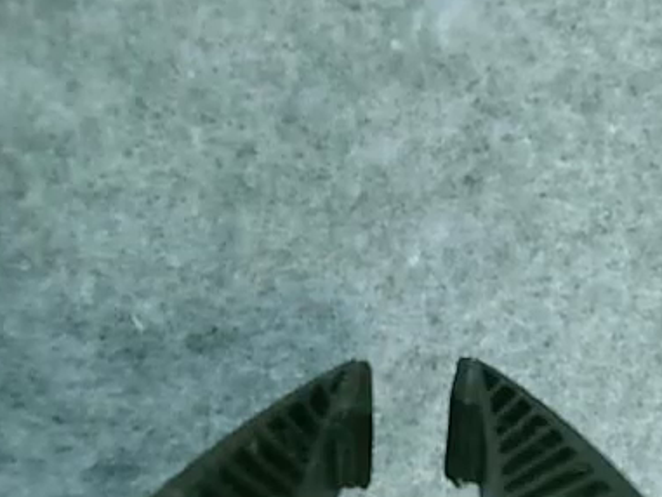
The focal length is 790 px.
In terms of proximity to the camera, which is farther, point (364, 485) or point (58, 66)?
point (58, 66)

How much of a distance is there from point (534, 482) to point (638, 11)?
0.411ft

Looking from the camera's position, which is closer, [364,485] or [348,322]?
[364,485]

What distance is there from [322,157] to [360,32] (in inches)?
1.10

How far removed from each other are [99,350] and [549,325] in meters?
0.090

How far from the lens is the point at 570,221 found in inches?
6.64

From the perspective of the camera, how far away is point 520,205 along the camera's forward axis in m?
0.167

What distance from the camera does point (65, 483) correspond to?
0.146 meters

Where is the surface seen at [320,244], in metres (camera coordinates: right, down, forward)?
(-0.002, -0.001, 0.158)

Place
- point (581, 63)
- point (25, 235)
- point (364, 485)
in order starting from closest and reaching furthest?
point (364, 485) → point (25, 235) → point (581, 63)

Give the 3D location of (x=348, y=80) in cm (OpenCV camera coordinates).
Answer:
(0.4, -3.4, 16.2)

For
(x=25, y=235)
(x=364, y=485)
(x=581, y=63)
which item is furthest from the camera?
(x=581, y=63)

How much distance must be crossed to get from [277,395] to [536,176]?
0.234 ft

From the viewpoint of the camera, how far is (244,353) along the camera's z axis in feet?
0.504

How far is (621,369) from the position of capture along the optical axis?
0.168m

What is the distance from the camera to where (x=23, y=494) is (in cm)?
14.5

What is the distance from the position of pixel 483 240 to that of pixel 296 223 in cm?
4.0

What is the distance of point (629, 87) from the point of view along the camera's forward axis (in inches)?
6.88

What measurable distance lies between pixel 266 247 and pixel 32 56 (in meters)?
0.055

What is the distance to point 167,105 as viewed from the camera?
0.155m

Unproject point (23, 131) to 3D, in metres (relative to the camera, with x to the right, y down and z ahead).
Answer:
(-0.056, -0.022, 0.150)

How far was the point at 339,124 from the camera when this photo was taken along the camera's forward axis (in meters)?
0.161
